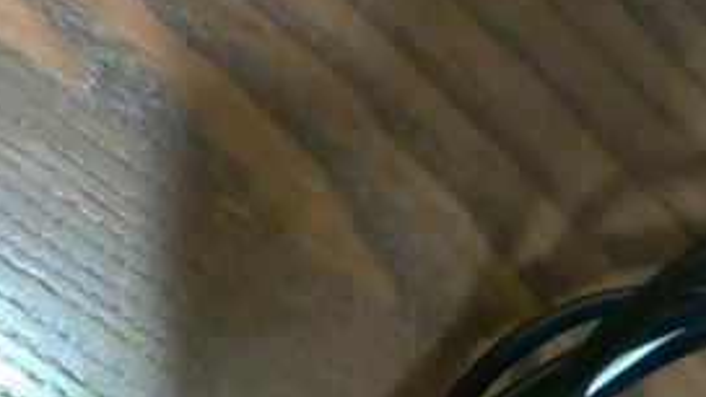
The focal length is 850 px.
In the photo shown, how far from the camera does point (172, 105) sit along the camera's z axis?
0.135 meters

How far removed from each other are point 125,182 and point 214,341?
2.9 cm

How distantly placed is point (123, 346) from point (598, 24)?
0.096 meters

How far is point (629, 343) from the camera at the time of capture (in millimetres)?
139

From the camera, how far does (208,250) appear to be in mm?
137

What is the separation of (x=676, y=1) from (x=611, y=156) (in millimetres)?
29

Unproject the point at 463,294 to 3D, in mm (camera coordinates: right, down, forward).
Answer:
(19, 17, 146)

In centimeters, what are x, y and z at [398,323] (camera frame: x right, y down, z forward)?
(0.8, 2.2, 14.4)

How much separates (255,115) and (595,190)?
0.060 meters

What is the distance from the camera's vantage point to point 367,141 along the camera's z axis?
5.54 inches

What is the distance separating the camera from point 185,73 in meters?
0.135

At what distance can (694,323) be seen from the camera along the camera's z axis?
14.1 centimetres

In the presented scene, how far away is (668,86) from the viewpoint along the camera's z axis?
0.490ft

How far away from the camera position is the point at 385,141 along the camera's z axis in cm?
14.1

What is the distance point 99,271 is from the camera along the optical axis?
5.29 inches

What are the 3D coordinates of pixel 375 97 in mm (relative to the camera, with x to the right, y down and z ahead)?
(4, -16, 140)

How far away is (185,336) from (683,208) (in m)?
0.091

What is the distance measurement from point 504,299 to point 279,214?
0.042 meters
